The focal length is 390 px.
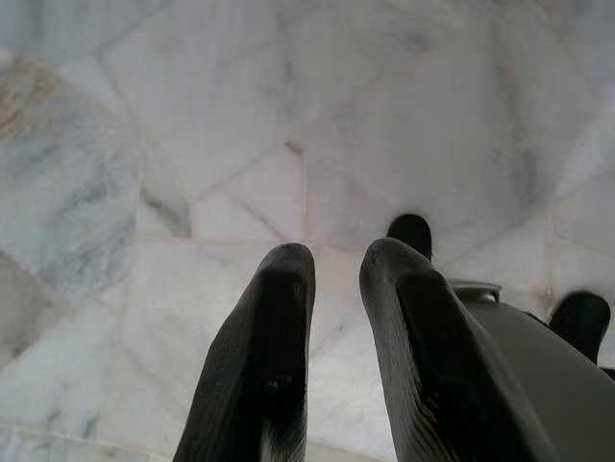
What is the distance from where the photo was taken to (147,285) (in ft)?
2.297

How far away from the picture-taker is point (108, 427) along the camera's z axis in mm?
717

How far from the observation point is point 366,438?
0.659 m

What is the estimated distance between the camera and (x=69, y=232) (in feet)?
2.345

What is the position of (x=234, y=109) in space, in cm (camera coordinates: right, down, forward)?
(-13.3, -20.2, 67.0)

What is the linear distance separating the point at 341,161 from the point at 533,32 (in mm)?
363

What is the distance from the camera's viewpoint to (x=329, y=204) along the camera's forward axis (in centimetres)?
65.4

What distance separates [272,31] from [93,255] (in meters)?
0.513

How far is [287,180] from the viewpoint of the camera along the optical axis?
0.662m

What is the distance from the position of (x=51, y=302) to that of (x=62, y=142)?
0.982 ft

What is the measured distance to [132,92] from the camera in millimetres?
692

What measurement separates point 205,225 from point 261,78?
0.891ft

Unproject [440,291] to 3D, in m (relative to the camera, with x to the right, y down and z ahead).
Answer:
(0.024, 0.012, 0.071)

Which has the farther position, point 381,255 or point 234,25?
point 234,25

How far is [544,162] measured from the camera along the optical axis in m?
0.617

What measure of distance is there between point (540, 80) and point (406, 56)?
0.701 feet

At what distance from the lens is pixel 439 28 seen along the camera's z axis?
2.051 feet

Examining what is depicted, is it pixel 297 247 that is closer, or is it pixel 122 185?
pixel 297 247

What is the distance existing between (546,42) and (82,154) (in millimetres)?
813

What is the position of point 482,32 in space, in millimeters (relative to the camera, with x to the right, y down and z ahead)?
(273, -311, 619)
